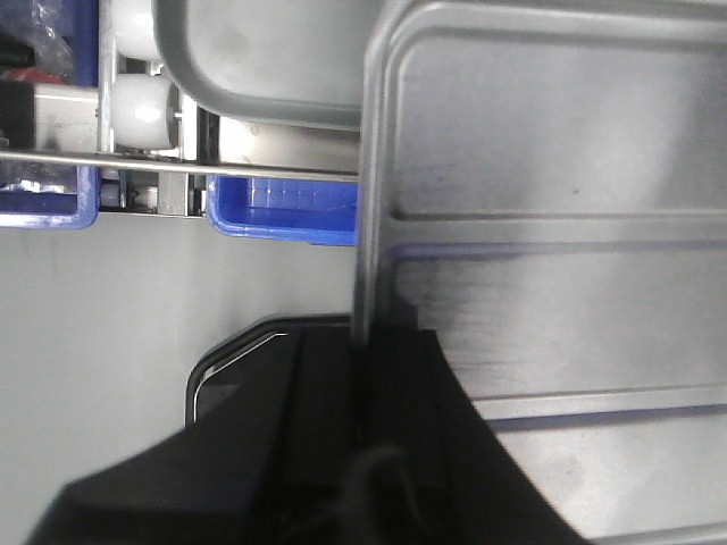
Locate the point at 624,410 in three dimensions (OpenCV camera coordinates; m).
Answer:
(0.075, 0.044, 0.155)

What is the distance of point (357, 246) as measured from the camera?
0.409 feet

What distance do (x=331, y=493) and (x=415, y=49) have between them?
3.50 inches

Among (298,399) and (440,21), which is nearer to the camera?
(298,399)

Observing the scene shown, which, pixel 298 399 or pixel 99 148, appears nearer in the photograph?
pixel 298 399

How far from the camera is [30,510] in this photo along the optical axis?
993 mm

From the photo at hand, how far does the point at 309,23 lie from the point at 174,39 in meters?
0.055

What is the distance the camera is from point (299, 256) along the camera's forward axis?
1.007 m

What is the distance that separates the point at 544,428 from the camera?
0.151 m

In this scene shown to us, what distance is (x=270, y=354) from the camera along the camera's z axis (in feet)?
0.350

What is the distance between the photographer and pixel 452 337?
13.8 centimetres

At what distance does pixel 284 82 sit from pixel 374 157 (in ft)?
0.441

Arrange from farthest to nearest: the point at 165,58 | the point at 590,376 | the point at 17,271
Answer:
1. the point at 17,271
2. the point at 165,58
3. the point at 590,376

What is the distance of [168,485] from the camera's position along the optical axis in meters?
0.062

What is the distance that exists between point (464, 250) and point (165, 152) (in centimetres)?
17.3

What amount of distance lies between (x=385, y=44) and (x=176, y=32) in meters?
0.135

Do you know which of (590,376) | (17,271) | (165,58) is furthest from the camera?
(17,271)

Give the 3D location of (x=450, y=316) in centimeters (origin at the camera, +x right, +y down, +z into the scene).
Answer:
(2.4, 1.6, 13.6)

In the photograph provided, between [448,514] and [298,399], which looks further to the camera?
[298,399]

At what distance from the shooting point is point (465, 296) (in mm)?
135

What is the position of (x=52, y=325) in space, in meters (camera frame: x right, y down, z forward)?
(-0.510, 0.132, 0.974)

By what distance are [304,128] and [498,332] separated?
0.522 ft

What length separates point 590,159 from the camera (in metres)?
0.133
